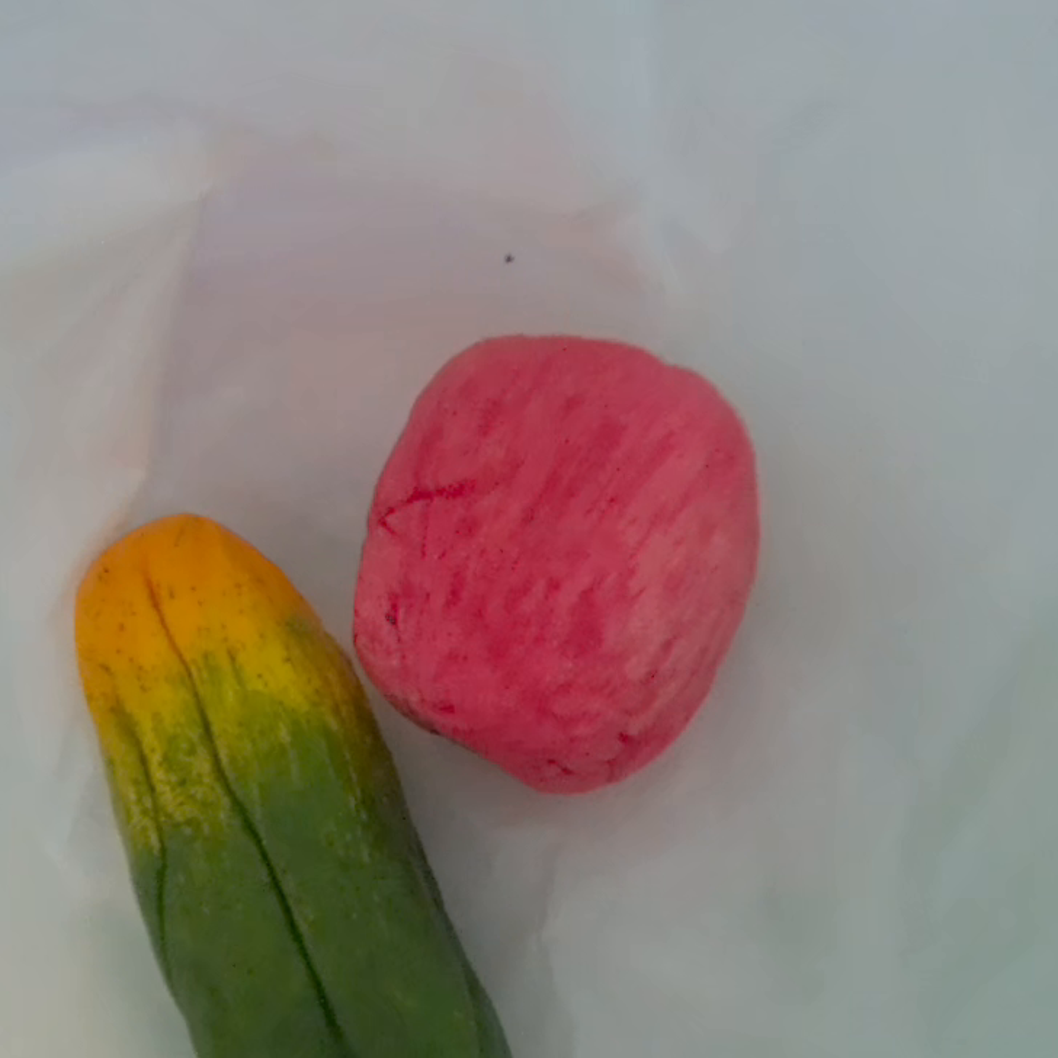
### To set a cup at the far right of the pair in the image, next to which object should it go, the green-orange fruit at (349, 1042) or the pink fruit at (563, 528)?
the pink fruit

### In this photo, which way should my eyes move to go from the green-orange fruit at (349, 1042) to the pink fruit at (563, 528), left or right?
right

